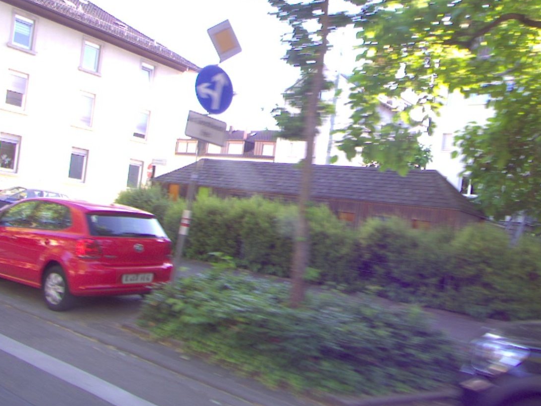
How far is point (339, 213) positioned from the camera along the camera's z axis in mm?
11905

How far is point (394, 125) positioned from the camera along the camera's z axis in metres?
9.58

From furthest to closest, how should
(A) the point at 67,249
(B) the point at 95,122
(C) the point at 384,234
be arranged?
(B) the point at 95,122, (C) the point at 384,234, (A) the point at 67,249

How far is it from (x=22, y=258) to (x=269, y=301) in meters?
3.72

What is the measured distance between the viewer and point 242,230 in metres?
11.6

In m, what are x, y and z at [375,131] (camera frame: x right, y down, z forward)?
(1.91, -1.25, 8.73)

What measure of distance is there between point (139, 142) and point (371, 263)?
23.8m

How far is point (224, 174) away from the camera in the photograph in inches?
600

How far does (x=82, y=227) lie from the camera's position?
6933 millimetres

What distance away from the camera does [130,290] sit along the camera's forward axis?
22.9 feet

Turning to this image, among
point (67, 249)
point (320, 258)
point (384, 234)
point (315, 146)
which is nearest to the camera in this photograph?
point (315, 146)

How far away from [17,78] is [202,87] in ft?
78.4

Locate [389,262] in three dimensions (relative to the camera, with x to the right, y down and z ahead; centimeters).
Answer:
(230, 109, 917)

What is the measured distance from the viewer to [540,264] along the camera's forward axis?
7.25 m

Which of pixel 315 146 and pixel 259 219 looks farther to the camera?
pixel 259 219

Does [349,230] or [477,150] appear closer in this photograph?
[349,230]

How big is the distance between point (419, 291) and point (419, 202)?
8.01 feet

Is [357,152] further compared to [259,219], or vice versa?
[259,219]

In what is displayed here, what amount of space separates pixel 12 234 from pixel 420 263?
650 centimetres

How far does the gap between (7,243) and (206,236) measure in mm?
5206

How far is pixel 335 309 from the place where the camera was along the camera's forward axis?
19.4 feet

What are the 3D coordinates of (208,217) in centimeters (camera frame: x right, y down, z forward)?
(-146, 34, 1233)

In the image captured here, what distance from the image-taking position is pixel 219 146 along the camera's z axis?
6.40 meters
